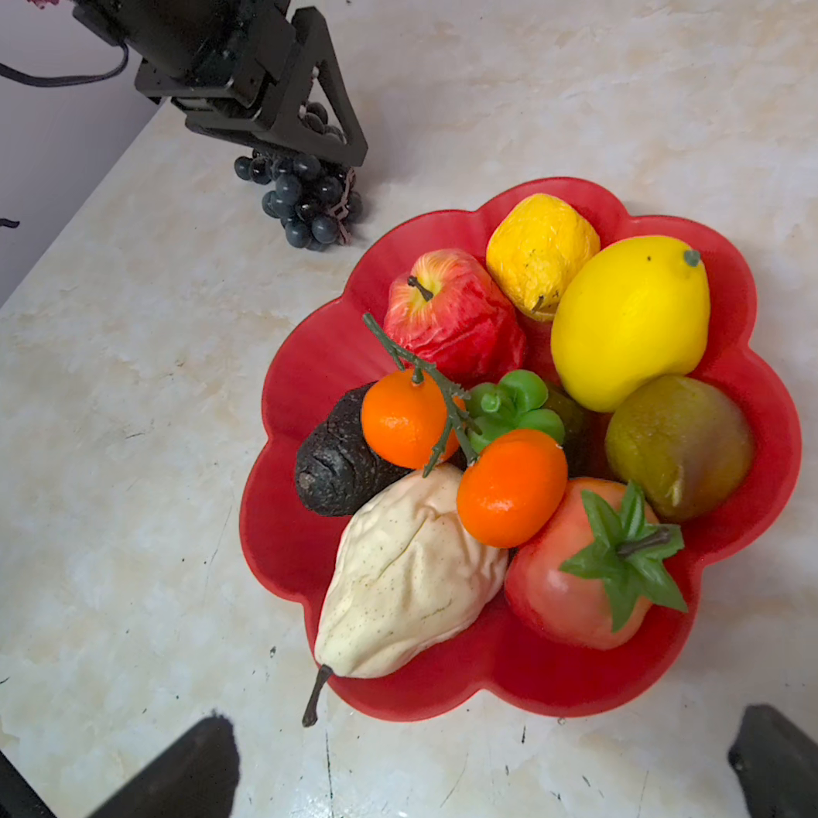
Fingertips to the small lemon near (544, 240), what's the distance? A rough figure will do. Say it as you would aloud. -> Two hundred eleven millimetres.
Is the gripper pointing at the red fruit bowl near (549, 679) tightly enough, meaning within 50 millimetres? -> No.
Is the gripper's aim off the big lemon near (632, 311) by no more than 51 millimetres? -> No.
